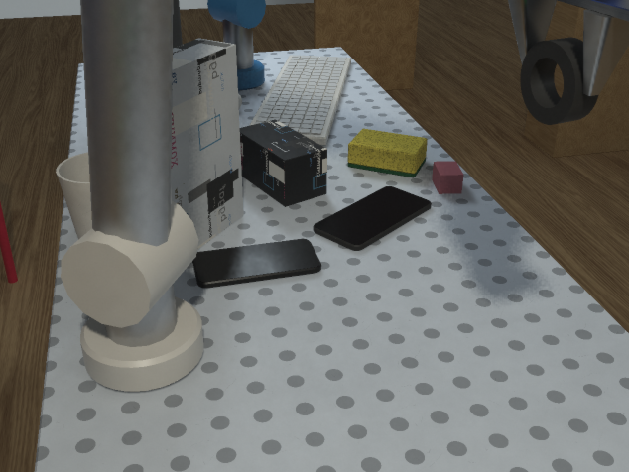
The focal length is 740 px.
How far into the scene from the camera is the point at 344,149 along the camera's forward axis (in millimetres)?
1135

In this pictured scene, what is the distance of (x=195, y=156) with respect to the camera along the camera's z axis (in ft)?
2.695

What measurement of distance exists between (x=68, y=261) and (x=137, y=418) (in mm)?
147

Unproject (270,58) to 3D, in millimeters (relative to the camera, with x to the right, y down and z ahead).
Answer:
(-94, -378, 1551)

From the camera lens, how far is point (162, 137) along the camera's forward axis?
1.882ft

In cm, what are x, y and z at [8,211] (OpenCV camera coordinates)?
(-108.6, -8.6, 260.0)

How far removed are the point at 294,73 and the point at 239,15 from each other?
0.165 meters

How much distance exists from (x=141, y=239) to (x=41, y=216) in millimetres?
2127

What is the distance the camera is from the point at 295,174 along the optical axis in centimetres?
95.3

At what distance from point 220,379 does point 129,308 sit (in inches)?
4.52

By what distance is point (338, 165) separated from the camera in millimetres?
1084

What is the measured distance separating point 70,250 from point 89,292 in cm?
4.1

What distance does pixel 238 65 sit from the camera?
1362 mm

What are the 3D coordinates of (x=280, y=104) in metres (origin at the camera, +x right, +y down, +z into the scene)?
(-0.059, -0.226, 1.256)

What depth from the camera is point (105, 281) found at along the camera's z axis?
61.1 cm

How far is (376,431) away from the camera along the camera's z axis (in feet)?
2.041

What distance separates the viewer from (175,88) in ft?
2.489
